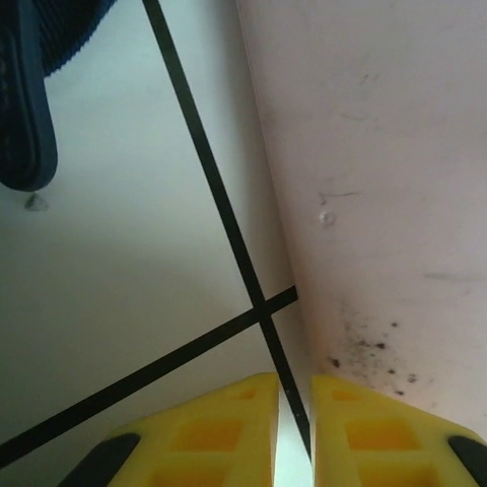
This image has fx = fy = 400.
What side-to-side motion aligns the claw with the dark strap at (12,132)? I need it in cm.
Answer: 5.3 centimeters left
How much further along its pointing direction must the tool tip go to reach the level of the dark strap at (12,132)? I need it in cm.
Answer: ~0.7 centimeters
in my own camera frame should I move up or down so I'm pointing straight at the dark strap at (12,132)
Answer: up
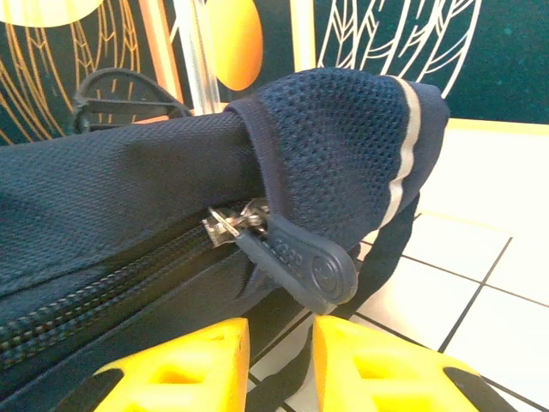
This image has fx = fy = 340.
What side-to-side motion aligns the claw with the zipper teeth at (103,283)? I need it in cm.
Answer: 4.1 centimeters left
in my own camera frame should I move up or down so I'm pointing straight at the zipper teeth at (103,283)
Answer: up
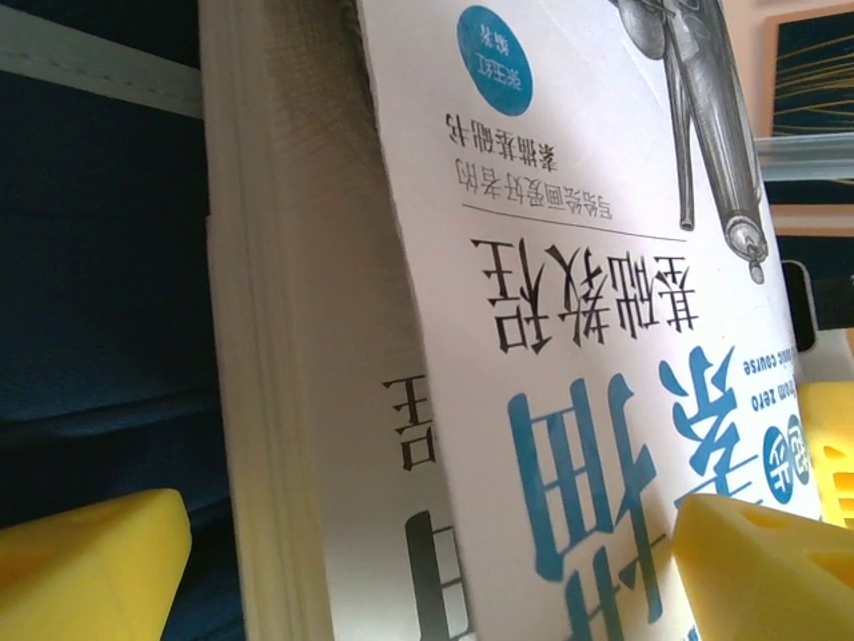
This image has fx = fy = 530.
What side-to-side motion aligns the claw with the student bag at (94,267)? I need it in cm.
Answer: 6.3 centimeters left
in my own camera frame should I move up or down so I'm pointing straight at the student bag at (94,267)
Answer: up
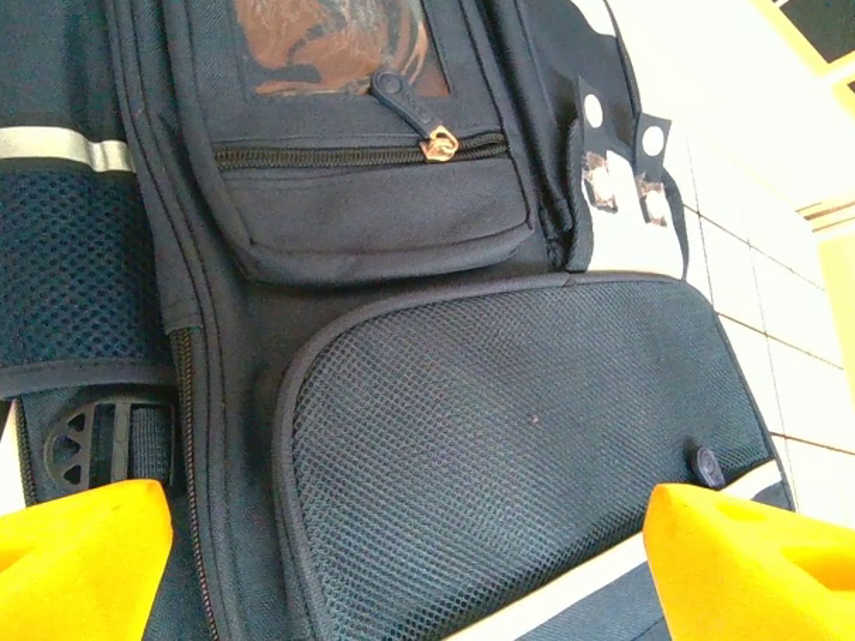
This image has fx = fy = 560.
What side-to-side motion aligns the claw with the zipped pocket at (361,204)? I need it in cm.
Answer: 1.6 centimeters left
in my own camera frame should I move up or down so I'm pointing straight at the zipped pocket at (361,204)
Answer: up
